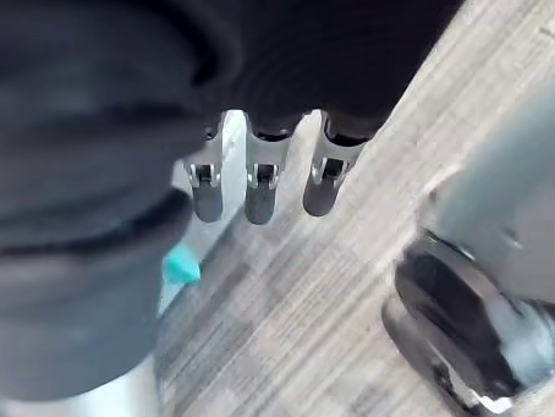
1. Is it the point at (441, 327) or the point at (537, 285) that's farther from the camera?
the point at (441, 327)
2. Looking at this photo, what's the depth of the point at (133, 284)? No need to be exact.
6 cm
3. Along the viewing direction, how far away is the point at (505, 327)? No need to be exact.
19 cm
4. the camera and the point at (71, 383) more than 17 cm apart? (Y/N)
N
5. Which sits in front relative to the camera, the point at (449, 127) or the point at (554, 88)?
the point at (554, 88)
